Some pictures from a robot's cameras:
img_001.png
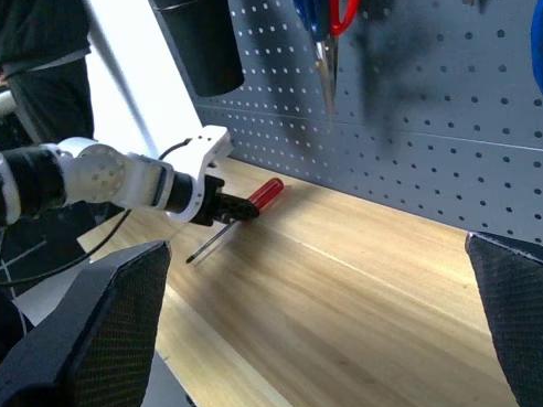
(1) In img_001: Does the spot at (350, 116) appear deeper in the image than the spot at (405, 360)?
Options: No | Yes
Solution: Yes
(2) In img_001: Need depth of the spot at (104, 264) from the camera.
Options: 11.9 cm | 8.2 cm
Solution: 8.2 cm
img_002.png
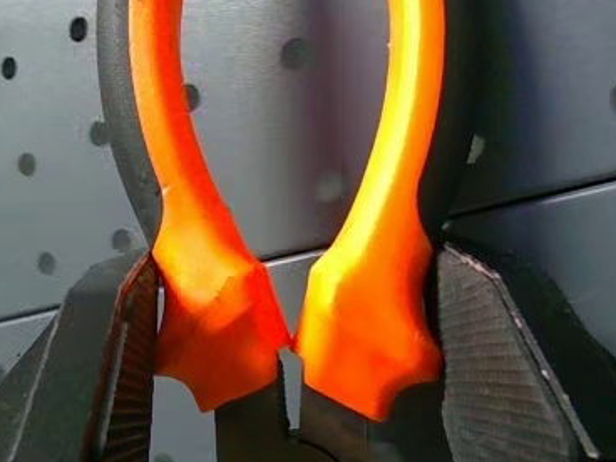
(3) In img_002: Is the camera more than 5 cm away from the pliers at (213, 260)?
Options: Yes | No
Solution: Yes
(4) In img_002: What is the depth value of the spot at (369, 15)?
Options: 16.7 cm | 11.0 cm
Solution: 11.0 cm
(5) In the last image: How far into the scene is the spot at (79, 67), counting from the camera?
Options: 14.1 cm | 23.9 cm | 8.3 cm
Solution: 14.1 cm
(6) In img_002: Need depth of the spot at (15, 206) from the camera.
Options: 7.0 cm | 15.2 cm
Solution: 15.2 cm
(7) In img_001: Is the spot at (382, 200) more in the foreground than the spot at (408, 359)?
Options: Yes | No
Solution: No
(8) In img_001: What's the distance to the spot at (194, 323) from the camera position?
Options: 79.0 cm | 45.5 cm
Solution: 45.5 cm
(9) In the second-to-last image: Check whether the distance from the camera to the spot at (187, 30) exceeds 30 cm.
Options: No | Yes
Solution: Yes
